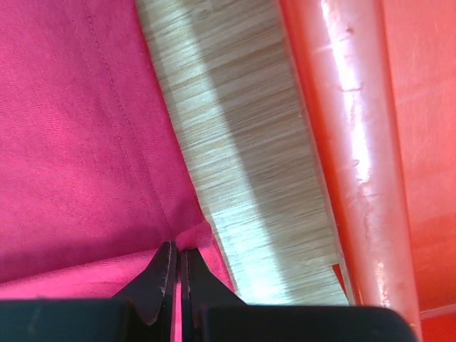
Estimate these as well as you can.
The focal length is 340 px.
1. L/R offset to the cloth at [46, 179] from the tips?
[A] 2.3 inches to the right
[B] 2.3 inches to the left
[B]
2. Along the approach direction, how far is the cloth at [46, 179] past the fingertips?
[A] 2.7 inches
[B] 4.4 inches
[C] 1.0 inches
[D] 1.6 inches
[C]
